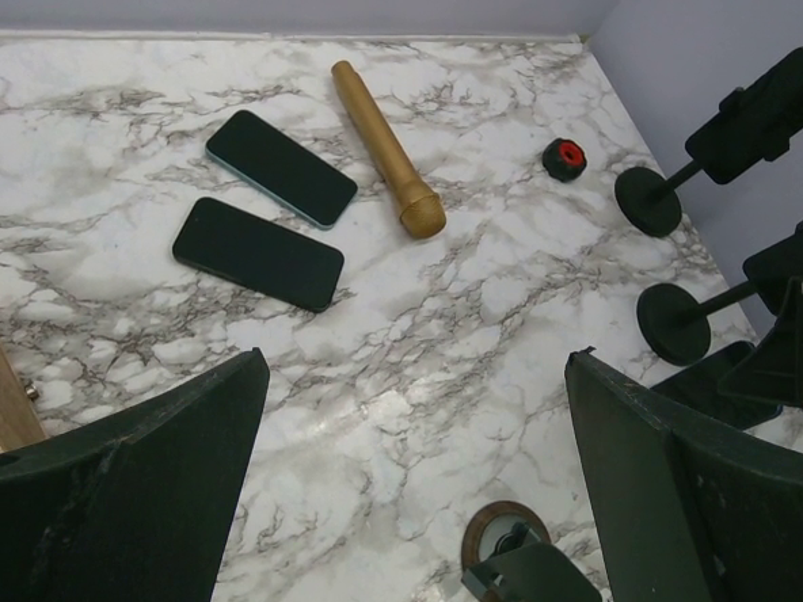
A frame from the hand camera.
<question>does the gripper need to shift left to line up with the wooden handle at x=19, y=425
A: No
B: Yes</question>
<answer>B: Yes</answer>
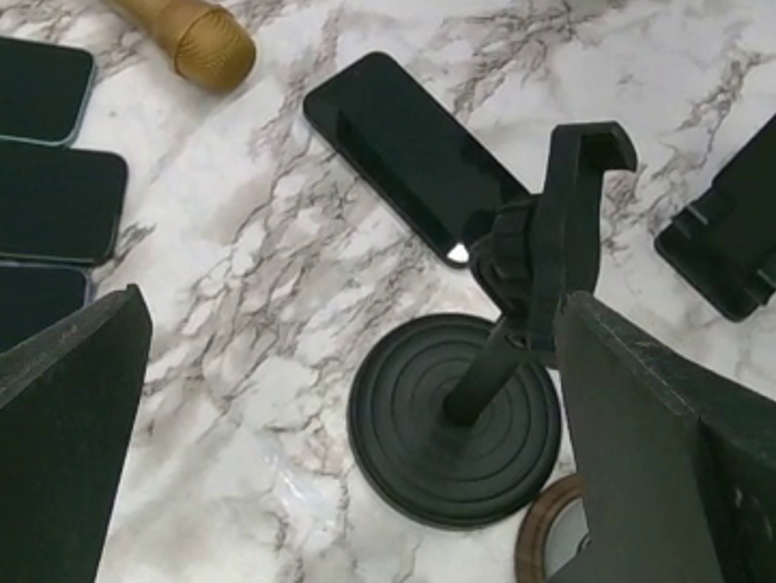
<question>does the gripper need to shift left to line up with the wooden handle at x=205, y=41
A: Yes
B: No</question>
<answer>A: Yes</answer>
